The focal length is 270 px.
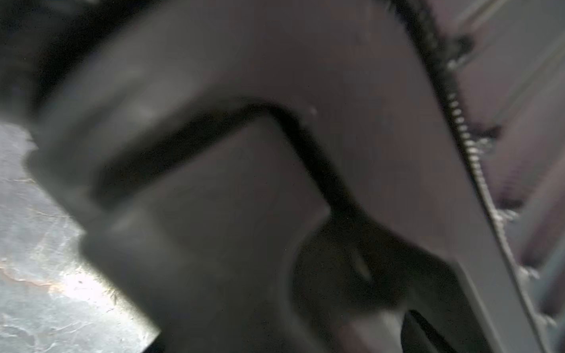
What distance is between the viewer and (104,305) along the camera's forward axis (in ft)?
0.71

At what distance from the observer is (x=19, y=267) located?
0.20 meters

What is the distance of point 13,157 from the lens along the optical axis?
0.20 metres

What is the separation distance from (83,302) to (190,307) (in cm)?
21.3

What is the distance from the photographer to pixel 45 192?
0.20 metres

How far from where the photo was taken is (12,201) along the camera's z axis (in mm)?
197

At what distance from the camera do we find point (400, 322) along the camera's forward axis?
0.292ft

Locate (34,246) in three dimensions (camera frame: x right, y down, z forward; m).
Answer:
(-0.179, 0.048, 0.202)

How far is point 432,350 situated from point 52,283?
25.2 cm

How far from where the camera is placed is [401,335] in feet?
0.28

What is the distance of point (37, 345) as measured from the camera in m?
0.20

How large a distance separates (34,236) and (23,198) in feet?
0.09

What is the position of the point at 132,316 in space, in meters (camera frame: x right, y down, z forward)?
(-0.121, 0.107, 0.224)

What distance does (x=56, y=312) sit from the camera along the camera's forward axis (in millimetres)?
208

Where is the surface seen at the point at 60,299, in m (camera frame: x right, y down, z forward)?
(-0.166, 0.086, 0.208)
